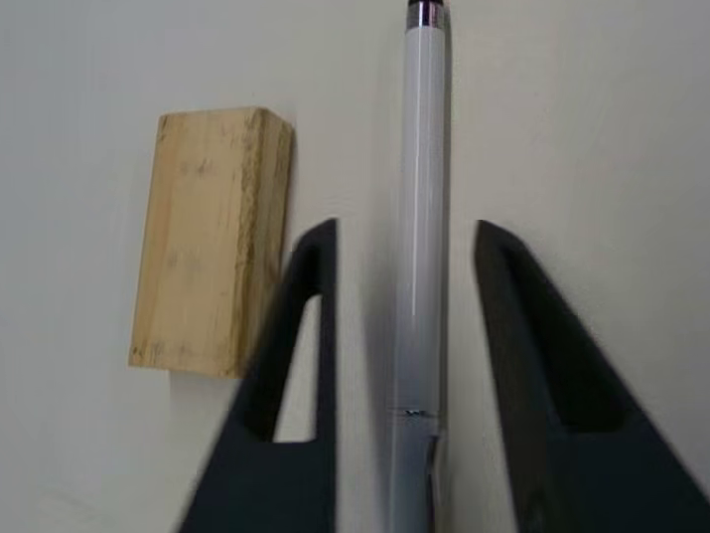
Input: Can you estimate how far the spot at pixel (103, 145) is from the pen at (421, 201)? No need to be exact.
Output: 0.10 metres
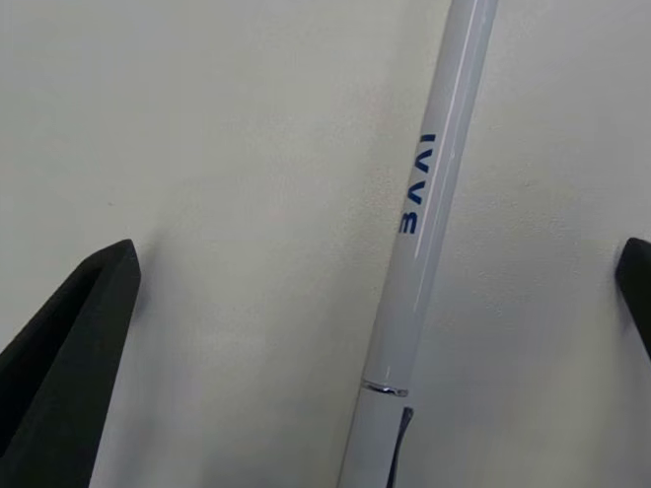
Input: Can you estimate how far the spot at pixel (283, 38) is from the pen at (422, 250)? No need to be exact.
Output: 0.05 metres
